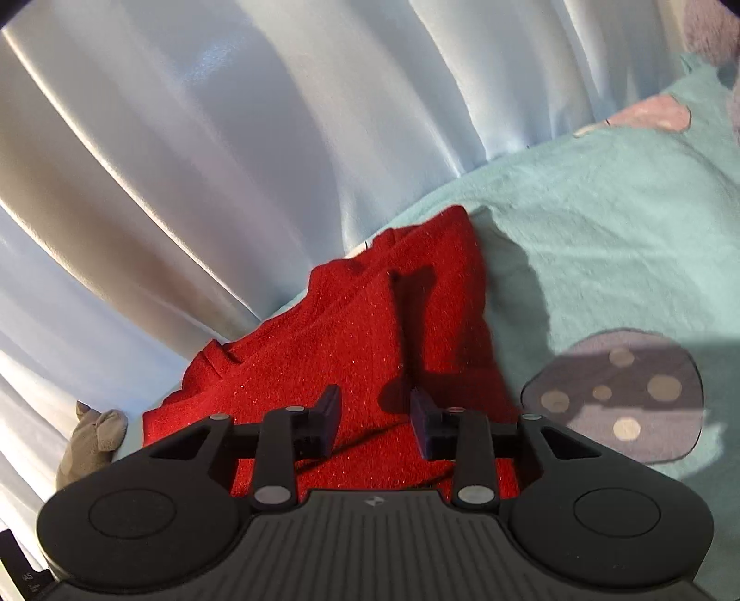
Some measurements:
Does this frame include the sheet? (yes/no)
yes

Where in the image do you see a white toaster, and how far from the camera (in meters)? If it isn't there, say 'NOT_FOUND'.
NOT_FOUND

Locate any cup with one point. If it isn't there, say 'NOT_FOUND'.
NOT_FOUND

